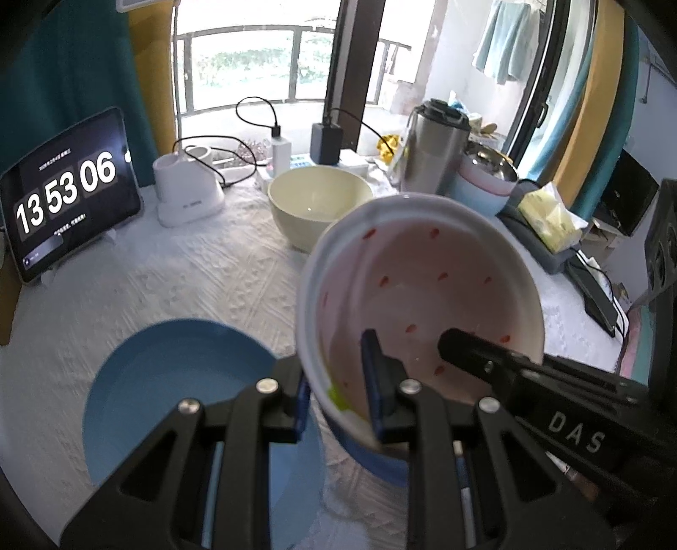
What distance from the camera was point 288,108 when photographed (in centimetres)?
161.8

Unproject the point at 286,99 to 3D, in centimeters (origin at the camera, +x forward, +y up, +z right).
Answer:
(160.2, 129.8, -37.5)

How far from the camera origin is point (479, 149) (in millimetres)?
363

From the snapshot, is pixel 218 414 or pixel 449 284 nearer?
pixel 218 414

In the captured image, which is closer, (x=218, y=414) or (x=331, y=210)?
(x=218, y=414)

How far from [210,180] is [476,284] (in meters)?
0.352

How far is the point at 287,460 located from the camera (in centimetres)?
14.5

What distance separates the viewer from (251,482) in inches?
1.61

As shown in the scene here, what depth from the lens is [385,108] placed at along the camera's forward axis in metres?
1.869

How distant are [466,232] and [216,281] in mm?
235

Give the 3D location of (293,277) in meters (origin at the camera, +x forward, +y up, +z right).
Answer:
(0.270, -0.005, -0.046)

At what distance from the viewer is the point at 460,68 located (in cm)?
161.4

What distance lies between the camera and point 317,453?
12.7cm

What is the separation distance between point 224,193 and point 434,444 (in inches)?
15.59

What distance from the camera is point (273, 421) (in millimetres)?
67

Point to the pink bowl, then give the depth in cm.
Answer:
(423, 296), 14.7 cm

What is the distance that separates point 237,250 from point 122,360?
17.7cm

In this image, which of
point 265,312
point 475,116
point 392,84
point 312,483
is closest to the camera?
point 312,483
